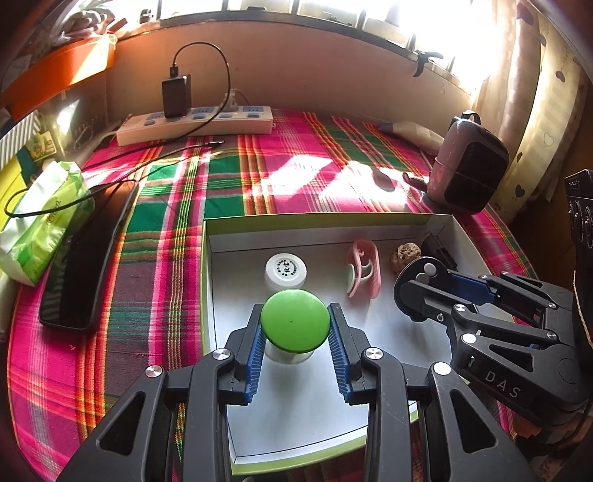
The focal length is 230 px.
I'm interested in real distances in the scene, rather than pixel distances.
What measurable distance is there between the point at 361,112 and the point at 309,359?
52.6 cm

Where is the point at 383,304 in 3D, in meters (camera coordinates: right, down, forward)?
(0.067, 0.040, 0.164)

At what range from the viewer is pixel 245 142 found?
0.284 meters

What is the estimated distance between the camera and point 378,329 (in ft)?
0.495

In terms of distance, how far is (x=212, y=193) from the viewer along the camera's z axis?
0.684ft

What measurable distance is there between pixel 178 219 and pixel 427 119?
0.629 meters

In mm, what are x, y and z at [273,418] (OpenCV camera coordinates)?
(-13, 94, 104)

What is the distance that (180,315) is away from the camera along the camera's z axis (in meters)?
0.134

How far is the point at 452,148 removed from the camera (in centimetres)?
21.5

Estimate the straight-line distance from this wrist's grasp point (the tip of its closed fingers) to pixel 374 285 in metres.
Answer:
0.065

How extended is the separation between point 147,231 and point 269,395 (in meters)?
0.162

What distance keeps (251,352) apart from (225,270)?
0.088 metres

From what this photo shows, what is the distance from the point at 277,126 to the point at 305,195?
7.74 inches

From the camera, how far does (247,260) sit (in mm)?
168

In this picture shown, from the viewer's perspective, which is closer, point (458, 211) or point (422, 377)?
point (422, 377)

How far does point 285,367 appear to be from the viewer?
125 mm

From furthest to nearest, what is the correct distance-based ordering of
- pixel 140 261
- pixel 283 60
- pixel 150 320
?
pixel 283 60 → pixel 140 261 → pixel 150 320

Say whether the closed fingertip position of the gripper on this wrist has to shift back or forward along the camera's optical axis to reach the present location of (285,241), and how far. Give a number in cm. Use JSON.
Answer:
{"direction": "forward", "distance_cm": 4.5}

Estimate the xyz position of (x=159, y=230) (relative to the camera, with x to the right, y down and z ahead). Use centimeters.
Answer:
(-11.8, -1.9, 17.1)

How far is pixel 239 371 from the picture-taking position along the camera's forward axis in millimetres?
73

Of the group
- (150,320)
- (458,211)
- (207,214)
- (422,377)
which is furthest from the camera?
(458,211)

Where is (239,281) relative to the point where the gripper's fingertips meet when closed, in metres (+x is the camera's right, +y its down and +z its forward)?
(-0.039, -0.014, 0.025)

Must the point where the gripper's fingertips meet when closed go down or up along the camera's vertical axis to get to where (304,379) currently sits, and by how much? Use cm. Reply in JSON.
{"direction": "down", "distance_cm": 4.1}

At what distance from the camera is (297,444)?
3.79 inches

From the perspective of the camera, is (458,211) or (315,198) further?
(458,211)

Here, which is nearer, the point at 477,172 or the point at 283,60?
the point at 477,172

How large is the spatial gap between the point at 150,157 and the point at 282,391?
0.999 feet
